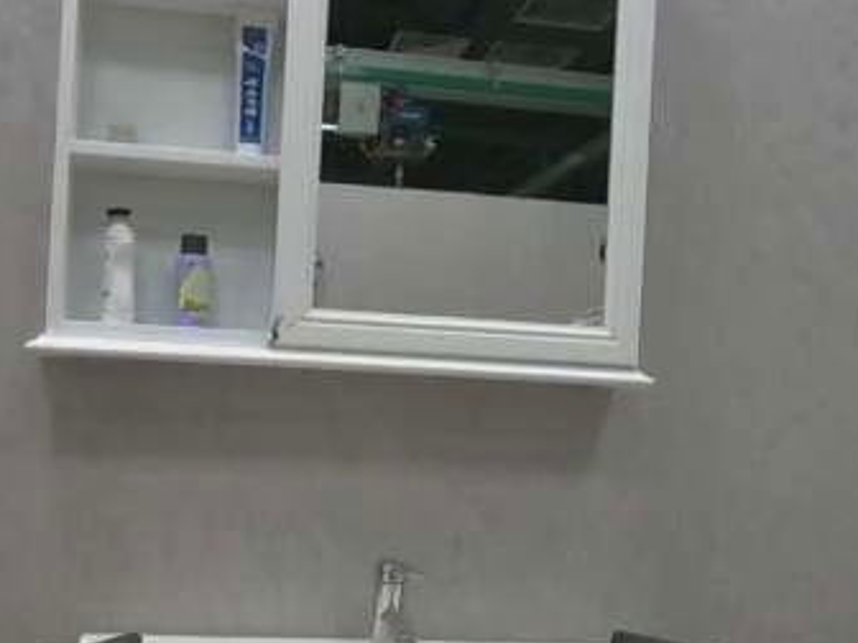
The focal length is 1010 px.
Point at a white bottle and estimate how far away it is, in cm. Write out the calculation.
Location: (121, 236)
Edge pixels: (117, 207), (117, 322)
Size in the image = 322 - 207 = 115 px
Physical size ≈ 14.4 cm
Distance from the camera = focal length * physical size / size in the image = 1010 * 14.4 / 115 = 126.5 cm
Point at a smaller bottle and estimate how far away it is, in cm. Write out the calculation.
Location: (195, 274)
Edge pixels: (194, 233), (194, 325)
Size in the image = 325 - 233 = 92 px
Physical size ≈ 11.6 cm
Distance from the camera = focal length * physical size / size in the image = 1010 * 11.6 / 92 = 127.3 cm
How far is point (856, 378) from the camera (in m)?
1.46
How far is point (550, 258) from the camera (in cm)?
130.6
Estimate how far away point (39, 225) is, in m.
1.30
